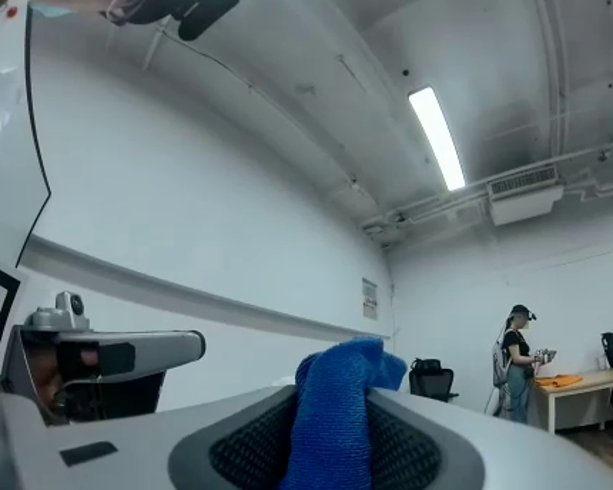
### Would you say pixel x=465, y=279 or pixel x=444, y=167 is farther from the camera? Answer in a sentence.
Pixel x=465, y=279 is farther.

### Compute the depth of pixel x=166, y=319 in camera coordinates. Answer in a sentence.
Its depth is about 4.0 feet.

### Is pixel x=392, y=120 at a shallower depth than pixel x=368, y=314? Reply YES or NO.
YES

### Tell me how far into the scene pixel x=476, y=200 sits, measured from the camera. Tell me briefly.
Approximately 8.0 feet.

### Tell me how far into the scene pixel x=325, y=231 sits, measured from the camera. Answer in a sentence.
I'd say 8.3 feet.

